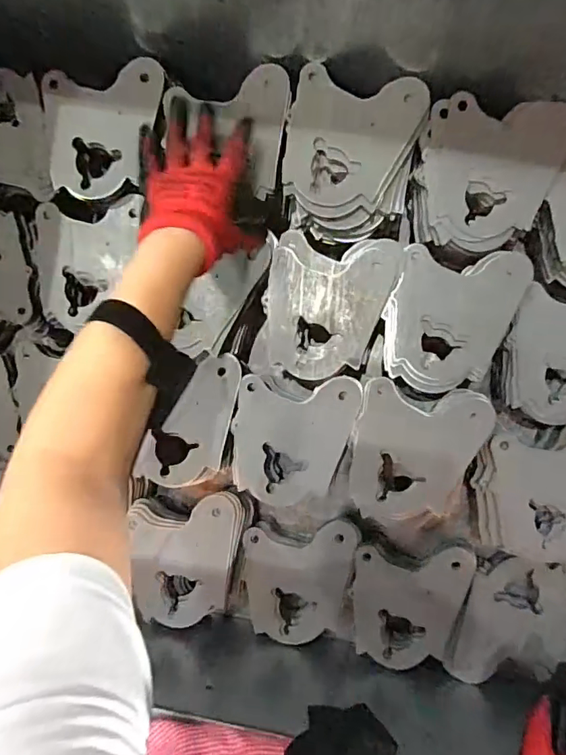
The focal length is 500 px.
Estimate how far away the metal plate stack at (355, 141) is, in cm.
51.7
